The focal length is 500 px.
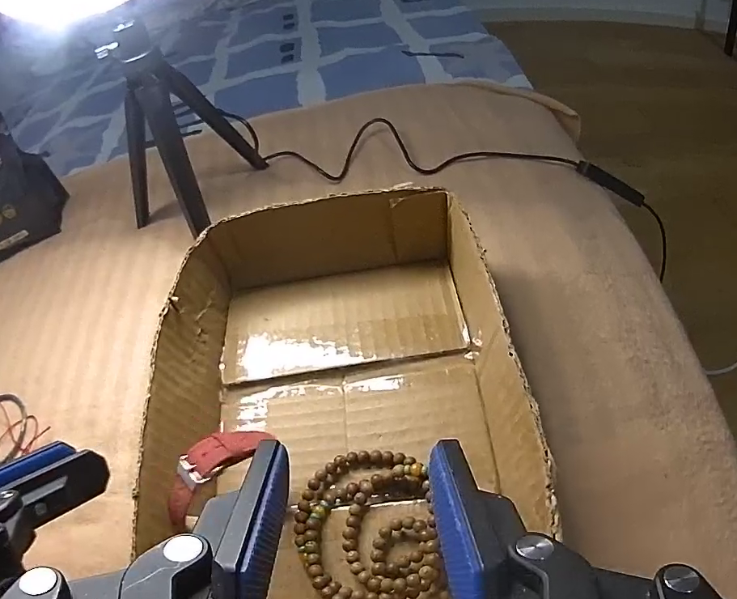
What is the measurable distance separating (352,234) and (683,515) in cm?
26.5

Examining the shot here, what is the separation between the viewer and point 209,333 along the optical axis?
302mm

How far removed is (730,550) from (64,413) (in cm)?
44.2

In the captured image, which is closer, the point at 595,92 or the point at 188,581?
the point at 188,581

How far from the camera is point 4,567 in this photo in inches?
3.57

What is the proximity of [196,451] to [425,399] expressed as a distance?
5.07 inches

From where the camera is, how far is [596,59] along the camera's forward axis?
121.8cm

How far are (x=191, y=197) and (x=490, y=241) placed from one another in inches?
8.90

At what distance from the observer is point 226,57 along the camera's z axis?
0.714m

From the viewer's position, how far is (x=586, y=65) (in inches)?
46.99

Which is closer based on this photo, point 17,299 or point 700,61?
point 17,299

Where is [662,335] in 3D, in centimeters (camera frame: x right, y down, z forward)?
(19.5, 2.2, 28.9)

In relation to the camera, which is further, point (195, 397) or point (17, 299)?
point (17, 299)

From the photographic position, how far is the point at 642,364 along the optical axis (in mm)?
277

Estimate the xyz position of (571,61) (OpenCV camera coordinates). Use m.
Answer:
(0.574, -0.678, 1.213)

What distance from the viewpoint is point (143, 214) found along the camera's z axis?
42.7cm

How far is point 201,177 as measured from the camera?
18.30 inches
